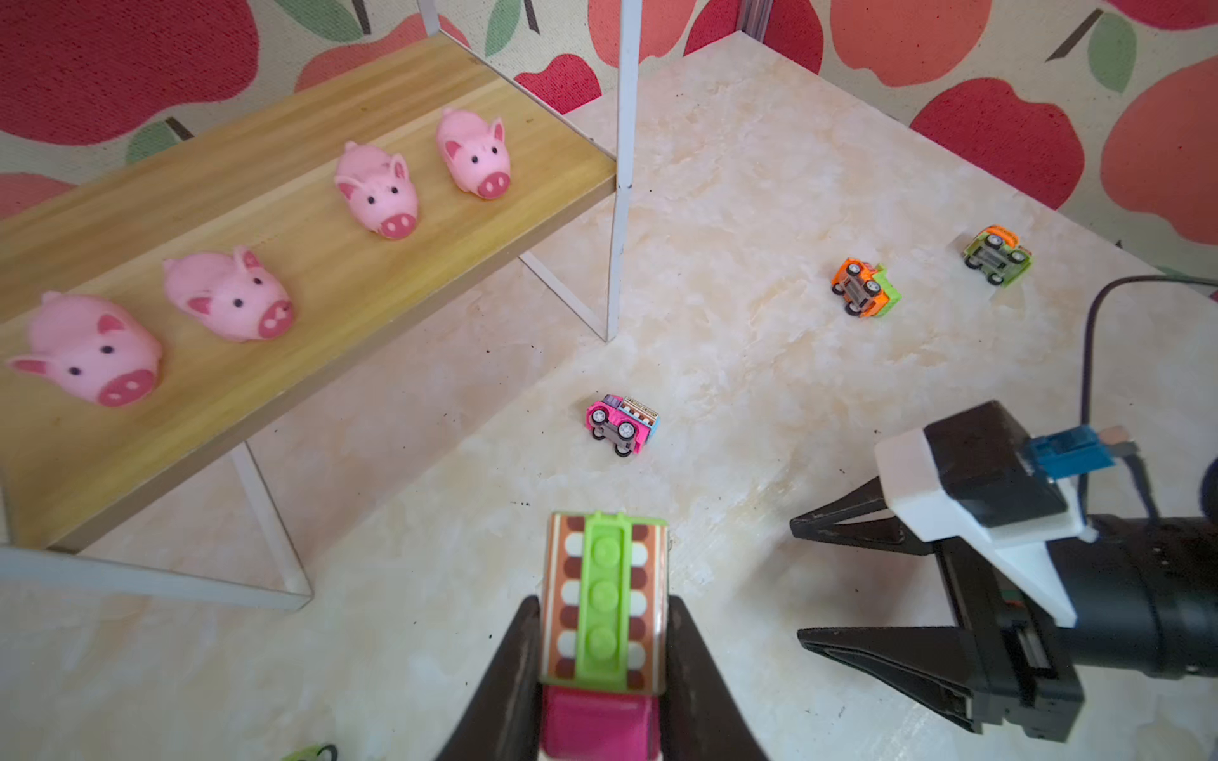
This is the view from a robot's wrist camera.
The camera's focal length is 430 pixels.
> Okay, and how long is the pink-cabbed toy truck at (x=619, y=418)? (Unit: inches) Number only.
1.8
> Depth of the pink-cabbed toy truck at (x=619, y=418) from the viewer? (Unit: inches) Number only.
12.4
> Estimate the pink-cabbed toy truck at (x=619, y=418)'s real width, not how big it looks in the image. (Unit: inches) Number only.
1.3
